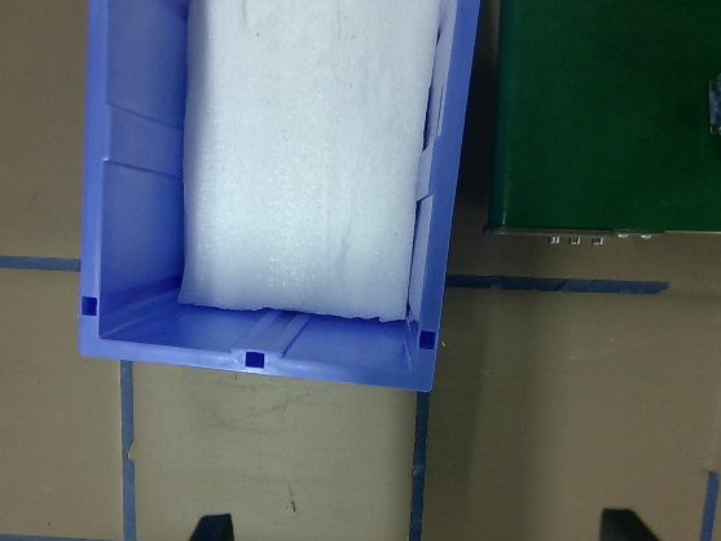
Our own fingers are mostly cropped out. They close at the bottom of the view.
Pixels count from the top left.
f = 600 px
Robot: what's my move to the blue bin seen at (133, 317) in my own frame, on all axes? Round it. 16 cm to the left; 3 cm up; 22 cm forward
